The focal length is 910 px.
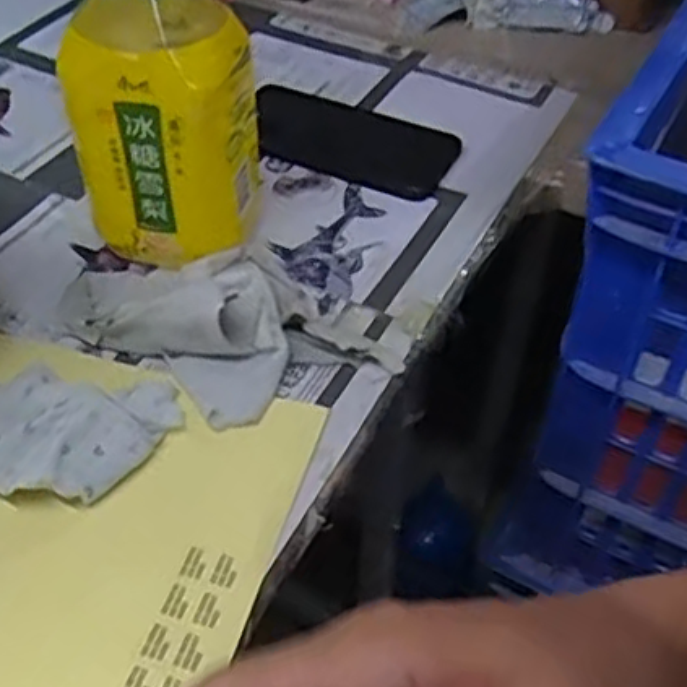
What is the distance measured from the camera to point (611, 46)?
0.783m

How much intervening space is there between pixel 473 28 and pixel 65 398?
1.724 feet

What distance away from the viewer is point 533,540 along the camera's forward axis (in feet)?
2.617

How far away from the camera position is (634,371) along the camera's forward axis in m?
0.591

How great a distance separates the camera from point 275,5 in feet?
2.652

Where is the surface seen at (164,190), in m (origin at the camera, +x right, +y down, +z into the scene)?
(-0.100, -0.085, 0.504)

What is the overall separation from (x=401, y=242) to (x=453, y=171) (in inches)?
3.52

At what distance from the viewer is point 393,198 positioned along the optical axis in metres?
0.608

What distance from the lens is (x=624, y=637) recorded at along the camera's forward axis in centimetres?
25.5

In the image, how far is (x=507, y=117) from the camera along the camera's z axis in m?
0.692

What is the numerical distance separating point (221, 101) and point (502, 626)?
32.9 cm

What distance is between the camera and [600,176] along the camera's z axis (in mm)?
493

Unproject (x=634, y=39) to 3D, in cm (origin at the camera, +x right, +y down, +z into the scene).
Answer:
(25.0, -26.1, 78.7)

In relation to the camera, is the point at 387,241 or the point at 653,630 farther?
the point at 387,241

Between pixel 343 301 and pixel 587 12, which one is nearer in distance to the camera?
pixel 343 301

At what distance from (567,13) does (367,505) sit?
1.657ft

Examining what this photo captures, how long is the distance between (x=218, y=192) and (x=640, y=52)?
448 millimetres

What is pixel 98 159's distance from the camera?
50.4 cm

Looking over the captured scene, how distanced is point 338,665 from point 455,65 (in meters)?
0.604

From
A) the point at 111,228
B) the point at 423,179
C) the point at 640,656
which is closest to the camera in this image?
the point at 640,656

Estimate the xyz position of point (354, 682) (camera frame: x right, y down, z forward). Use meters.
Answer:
(0.003, 0.085, 0.228)

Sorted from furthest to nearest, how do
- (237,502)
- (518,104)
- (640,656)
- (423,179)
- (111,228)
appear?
1. (518,104)
2. (423,179)
3. (111,228)
4. (237,502)
5. (640,656)

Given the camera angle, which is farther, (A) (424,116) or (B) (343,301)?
(A) (424,116)
